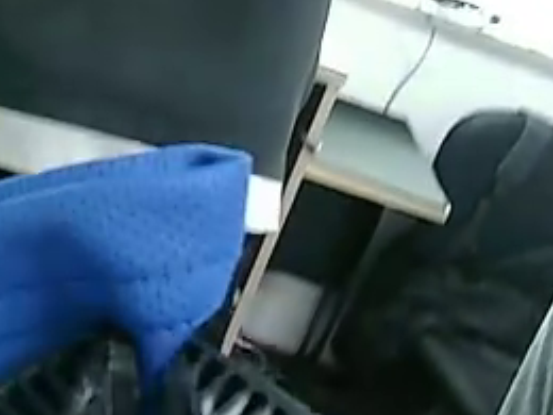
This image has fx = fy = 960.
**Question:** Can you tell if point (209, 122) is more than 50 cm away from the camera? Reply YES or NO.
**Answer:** YES.

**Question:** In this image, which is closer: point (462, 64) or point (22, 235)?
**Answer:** Point (22, 235).

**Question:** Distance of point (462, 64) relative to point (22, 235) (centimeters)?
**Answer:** ~213 cm.

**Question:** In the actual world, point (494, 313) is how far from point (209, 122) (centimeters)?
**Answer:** ~138 cm.

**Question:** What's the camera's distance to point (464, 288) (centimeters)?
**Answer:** ~205 cm.

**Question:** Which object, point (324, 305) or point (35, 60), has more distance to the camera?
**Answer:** Point (324, 305).

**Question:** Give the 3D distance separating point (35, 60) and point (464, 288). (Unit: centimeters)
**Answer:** ~147 cm.

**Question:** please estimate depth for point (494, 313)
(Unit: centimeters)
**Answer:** ~202 cm.

